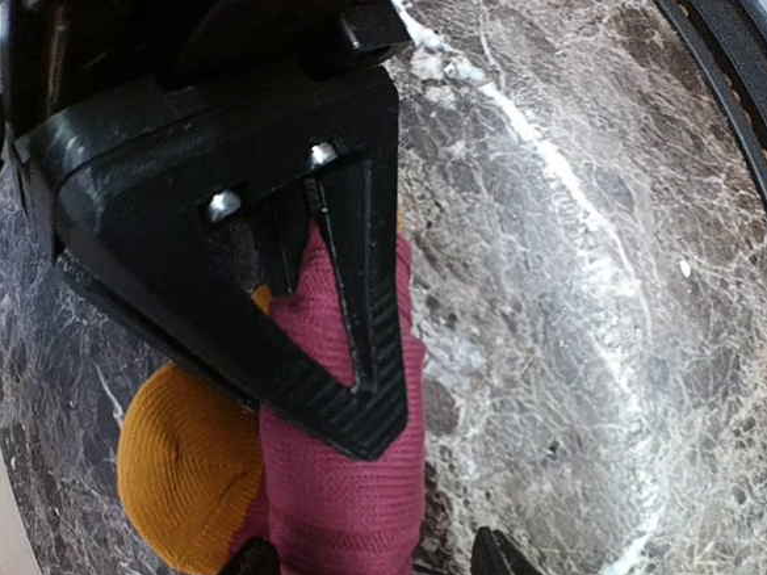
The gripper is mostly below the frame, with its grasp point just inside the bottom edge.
Question: Vertically, in the gripper's view, how far is the sock at column 346, row 517 from the jaws' center line (cm)? Use a full sentence.
Answer: Seen from the wrist camera, the sock at column 346, row 517 sits off the gripper axis vertically, at 0.9 centimeters up.

